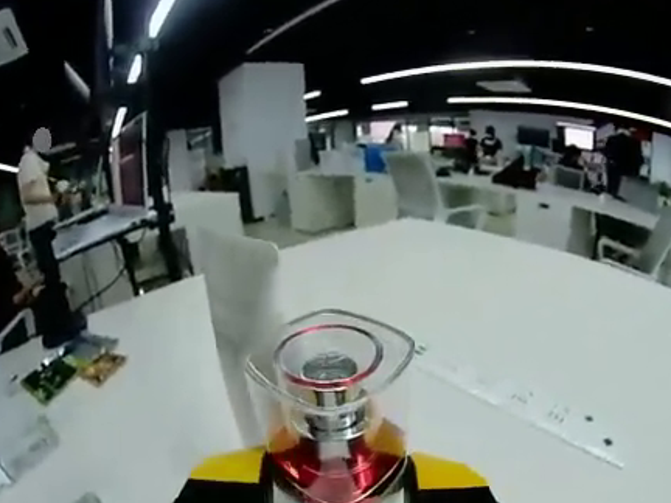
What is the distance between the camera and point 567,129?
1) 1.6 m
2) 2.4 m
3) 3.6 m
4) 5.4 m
3
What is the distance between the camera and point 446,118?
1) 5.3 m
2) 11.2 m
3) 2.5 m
1
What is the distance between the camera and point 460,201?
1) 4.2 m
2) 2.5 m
2
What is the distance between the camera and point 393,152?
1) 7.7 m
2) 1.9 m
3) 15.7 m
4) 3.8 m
2
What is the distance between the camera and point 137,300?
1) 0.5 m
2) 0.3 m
1
